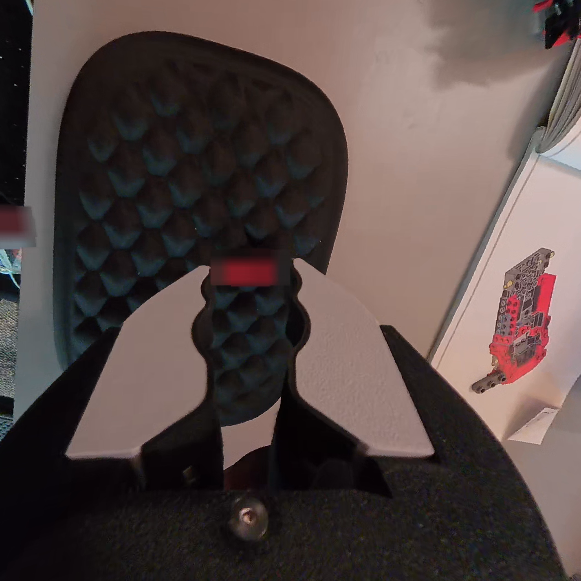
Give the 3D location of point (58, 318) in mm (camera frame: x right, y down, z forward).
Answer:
(-107, 13, 138)

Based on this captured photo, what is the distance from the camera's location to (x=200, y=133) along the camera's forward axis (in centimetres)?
13.0

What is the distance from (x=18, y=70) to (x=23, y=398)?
165 mm

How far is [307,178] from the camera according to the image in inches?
5.83

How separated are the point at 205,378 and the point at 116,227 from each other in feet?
0.296

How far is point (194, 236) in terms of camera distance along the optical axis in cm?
14.2

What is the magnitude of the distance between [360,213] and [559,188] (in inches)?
4.65

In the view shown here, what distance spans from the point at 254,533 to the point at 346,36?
18.3 centimetres

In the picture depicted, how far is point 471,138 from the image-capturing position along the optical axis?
183mm

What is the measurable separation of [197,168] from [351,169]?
7.9 cm

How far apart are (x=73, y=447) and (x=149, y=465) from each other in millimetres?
15

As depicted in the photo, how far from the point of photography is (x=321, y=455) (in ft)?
0.231

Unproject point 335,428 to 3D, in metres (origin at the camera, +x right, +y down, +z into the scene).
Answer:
(0.008, 0.028, 0.068)

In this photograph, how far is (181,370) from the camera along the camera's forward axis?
7.7 cm

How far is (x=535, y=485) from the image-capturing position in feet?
1.005

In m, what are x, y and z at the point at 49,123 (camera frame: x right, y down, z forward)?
(-0.103, -0.071, 0.128)

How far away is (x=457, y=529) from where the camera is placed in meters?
0.055

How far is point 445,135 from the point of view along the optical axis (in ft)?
0.587
